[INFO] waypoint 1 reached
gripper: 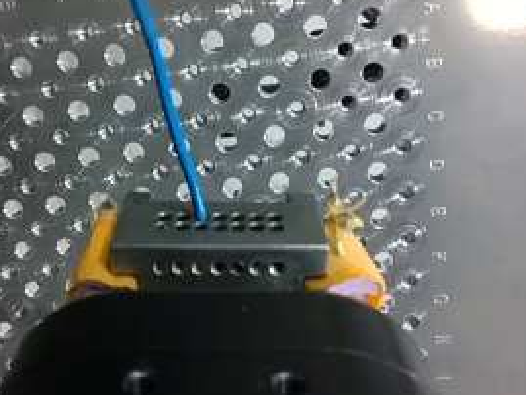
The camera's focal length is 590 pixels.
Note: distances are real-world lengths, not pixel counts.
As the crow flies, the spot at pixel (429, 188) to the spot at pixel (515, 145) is 0.039 m.
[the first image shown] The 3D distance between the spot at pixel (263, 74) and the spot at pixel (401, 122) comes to 0.064 m.
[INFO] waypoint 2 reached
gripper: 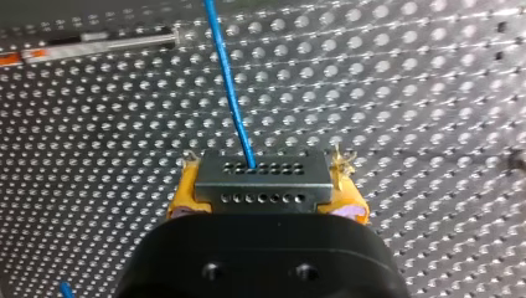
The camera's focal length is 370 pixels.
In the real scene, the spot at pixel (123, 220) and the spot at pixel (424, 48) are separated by 0.388 m, point to point.
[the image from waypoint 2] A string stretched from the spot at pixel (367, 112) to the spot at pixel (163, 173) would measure 0.236 m.
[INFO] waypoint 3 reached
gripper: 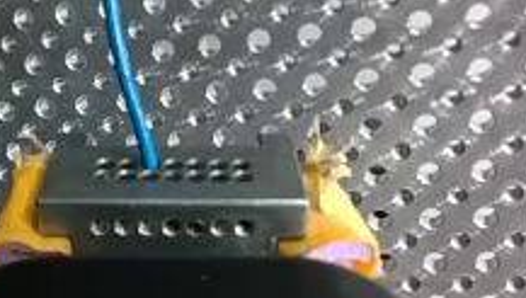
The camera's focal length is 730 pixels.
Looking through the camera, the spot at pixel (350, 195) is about 0.336 m away.
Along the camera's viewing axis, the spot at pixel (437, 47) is 0.305 m out.
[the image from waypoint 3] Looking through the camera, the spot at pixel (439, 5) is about 0.300 m away.
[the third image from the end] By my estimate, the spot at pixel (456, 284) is 0.281 m from the camera.
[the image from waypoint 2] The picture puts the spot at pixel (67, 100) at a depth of 0.435 m.
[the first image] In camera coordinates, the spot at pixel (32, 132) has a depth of 0.271 m.
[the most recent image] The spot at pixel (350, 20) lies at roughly 0.307 m from the camera.
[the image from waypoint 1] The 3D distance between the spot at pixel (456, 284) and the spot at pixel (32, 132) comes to 0.211 m.
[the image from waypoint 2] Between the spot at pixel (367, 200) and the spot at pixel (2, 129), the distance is 0.462 m.
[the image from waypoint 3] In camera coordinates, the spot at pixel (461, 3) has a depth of 0.298 m.
